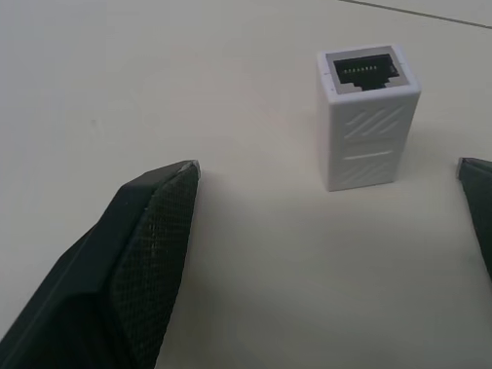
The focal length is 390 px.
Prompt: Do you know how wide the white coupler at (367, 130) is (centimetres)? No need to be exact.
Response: 2

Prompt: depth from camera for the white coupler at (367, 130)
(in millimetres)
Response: 86

